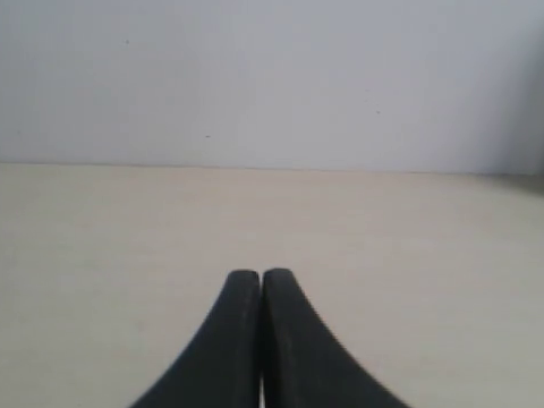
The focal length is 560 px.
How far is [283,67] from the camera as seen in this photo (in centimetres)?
64.4

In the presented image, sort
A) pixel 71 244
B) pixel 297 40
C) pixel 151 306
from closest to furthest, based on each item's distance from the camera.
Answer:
1. pixel 151 306
2. pixel 71 244
3. pixel 297 40

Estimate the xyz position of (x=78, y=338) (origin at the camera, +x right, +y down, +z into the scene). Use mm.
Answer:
(-144, 100, 426)

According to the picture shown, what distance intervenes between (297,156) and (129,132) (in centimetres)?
21.2

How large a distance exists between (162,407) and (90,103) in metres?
0.656

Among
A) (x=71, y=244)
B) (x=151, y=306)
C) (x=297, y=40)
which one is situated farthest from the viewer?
(x=297, y=40)

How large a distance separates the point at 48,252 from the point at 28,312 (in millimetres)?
89

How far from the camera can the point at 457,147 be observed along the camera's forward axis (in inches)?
27.09

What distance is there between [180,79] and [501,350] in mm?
438

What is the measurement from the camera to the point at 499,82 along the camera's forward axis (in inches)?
25.60

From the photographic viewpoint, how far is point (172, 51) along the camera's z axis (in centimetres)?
63.8

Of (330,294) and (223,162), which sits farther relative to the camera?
(223,162)

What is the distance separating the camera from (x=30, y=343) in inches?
16.51

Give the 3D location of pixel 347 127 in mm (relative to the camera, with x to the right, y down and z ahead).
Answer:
(92, -93, 677)

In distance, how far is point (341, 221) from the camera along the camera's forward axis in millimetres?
587

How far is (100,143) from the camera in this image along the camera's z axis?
0.699 metres

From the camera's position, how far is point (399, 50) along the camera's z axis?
0.632m

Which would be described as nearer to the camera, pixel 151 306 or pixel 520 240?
pixel 151 306

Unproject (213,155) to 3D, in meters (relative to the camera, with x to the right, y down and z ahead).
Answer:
(-0.074, -0.061, 0.700)

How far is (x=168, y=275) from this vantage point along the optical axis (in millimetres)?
495

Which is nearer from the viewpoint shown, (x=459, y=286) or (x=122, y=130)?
(x=459, y=286)

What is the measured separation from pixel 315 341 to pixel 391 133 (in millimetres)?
617

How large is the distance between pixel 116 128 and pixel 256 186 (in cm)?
19.4
